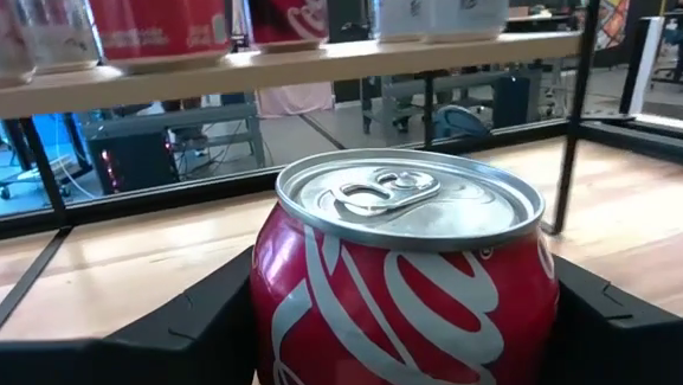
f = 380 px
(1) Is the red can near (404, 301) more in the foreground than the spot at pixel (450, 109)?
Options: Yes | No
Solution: Yes
